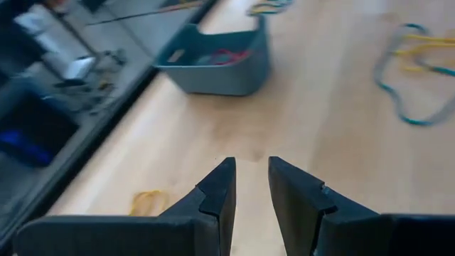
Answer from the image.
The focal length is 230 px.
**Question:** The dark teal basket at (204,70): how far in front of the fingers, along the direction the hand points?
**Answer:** Estimated 18.3cm.

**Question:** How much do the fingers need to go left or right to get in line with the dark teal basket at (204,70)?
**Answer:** About 4.0cm to the left, I think.

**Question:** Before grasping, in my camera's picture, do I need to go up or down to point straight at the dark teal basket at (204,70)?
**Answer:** I'd say up.

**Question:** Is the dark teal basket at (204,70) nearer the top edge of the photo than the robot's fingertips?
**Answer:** Yes.

